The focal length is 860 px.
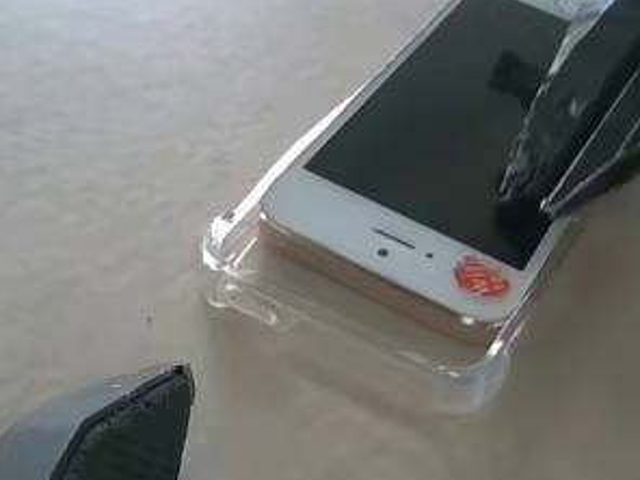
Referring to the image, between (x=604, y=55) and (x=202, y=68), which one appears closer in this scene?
(x=604, y=55)

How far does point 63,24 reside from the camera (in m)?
0.21

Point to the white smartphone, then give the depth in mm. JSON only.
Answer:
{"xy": [429, 176], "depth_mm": 170}

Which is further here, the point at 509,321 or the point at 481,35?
the point at 481,35

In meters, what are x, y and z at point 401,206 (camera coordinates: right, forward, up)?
(0.016, 0.164, 0.006)

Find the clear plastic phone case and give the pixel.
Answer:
(351, 303)

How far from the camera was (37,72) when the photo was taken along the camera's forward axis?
0.20 meters

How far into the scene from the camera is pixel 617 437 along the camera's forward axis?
0.14 m

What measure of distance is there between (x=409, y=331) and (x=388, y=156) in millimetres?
38

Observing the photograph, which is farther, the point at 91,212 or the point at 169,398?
the point at 91,212

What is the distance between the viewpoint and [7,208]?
0.541 feet

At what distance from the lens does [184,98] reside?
0.645 ft

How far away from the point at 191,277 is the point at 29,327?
29 mm

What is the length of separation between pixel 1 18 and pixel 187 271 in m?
0.09

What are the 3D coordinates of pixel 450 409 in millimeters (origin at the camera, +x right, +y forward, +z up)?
(22, 142, -29)

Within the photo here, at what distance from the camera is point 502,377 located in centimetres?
14.8

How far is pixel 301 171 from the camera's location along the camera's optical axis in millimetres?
168

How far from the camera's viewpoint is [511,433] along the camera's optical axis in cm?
13.9

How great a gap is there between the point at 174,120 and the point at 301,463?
0.09m
